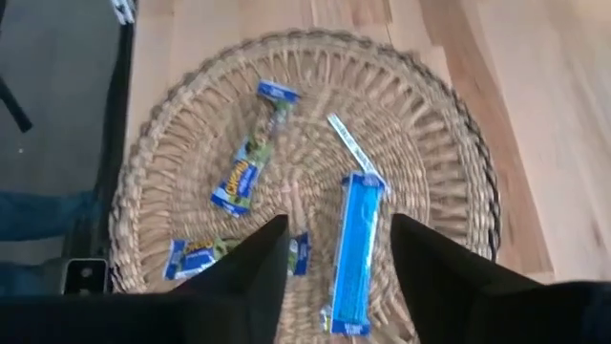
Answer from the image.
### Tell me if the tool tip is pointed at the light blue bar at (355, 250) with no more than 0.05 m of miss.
No.

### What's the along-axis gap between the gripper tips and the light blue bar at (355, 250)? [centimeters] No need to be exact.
13 cm.

